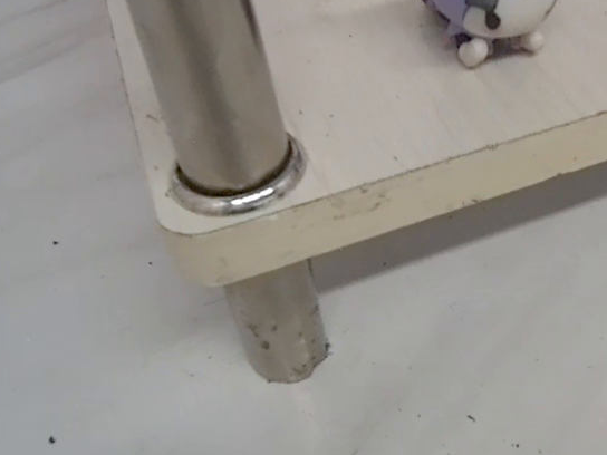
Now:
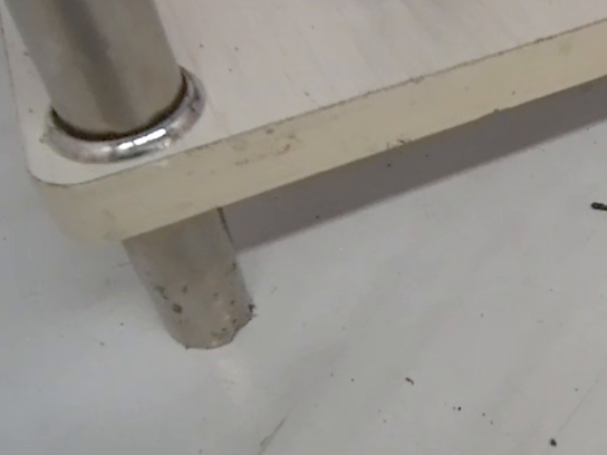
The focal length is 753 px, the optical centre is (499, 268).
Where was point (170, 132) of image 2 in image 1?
[277, 190]
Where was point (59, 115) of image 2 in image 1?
[184, 173]
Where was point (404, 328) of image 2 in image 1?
[466, 369]
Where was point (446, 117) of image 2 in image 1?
[515, 180]
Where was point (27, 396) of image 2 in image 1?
[126, 420]
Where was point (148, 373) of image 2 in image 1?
[234, 403]
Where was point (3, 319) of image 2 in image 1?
[104, 350]
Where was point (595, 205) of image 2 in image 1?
out of view
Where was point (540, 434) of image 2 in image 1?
out of view
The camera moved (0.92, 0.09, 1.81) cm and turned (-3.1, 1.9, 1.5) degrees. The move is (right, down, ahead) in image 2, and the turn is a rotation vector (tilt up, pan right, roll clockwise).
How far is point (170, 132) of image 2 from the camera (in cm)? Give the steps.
Match in image 1: (277, 190)
Lens distortion: small, but non-square pixels can throw off triangulation
Depth: about 15.2 cm
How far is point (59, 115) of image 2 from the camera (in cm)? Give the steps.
Match in image 1: (184, 173)
Lens distortion: small, but non-square pixels can throw off triangulation
Depth: about 14.9 cm
